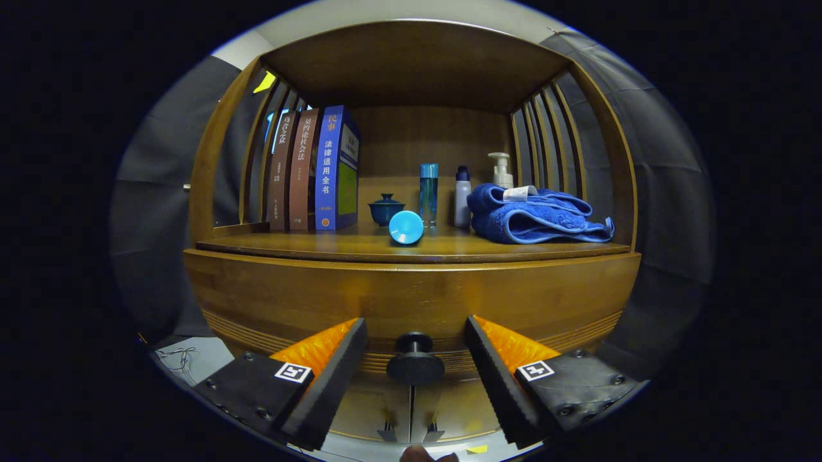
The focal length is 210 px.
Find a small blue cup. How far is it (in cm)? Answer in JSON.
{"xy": [406, 226], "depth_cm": 19.1}
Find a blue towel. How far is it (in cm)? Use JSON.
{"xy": [543, 219], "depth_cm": 19.7}
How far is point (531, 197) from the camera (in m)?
0.219
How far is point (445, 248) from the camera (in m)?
0.186
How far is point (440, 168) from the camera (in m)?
0.483
